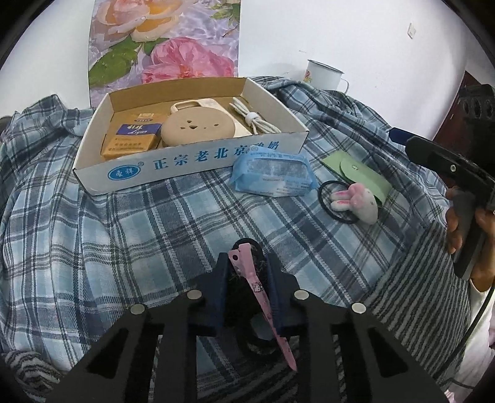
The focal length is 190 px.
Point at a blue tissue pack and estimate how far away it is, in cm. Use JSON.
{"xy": [274, 174], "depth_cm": 16.2}
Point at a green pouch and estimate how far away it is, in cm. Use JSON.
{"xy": [368, 178], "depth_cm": 20.8}
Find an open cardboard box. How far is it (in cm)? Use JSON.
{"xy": [198, 163], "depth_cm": 16.9}
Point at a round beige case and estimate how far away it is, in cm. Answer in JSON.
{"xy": [196, 127], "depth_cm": 18.1}
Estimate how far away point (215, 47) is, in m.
0.262
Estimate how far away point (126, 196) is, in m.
0.150
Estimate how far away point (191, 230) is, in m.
0.143
